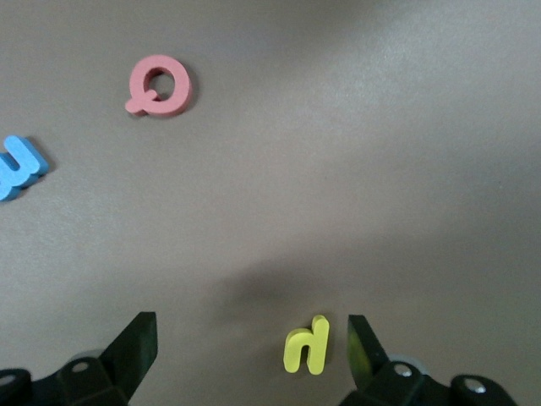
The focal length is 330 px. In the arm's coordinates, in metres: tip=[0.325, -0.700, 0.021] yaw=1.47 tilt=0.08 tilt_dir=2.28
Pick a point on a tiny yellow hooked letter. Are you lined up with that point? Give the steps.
Tiny yellow hooked letter: at (318, 345)
Going straight down, the gripper lands at: (252, 311)
Offset right in the image ≈ 0.037 m
Offset up in the image ≈ -0.018 m
Image right, in the arm's axes = (cos(yaw), sin(yaw)) = (cos(1.47), sin(1.47)) = (0.101, 0.995)
Image up, in the arm's axes = (-sin(yaw), cos(yaw)) = (-0.995, 0.101)
Move = offset right × image right + offset up × image up = 0.037 × (0.101, 0.995) + (-0.018) × (-0.995, 0.101) = (0.022, 0.035) m
Target = tip + move = (0.325, -0.700) + (0.022, 0.035) = (0.347, -0.665) m
Distance to move = √(0.022² + 0.035²) = 0.041 m
Lined up (within 0.02 m)? 0.041 ≥ 0.02, so no
